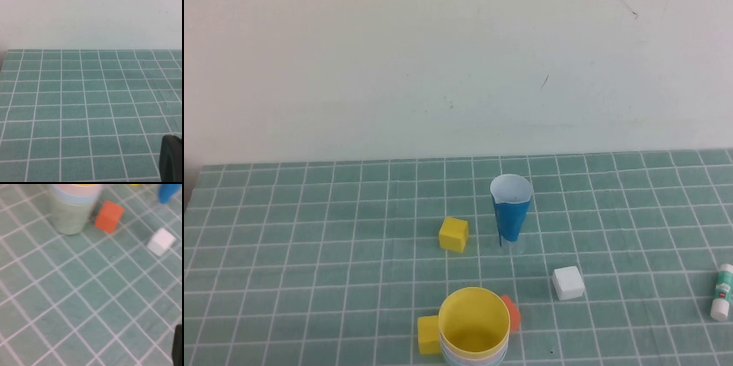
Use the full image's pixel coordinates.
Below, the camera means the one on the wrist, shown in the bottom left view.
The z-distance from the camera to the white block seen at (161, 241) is 408 millimeters.
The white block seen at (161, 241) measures 45 millimeters across.
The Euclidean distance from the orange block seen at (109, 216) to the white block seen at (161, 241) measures 102 millimeters.
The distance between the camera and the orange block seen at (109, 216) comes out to 407 millimeters.
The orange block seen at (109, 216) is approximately 39 millimeters in width.
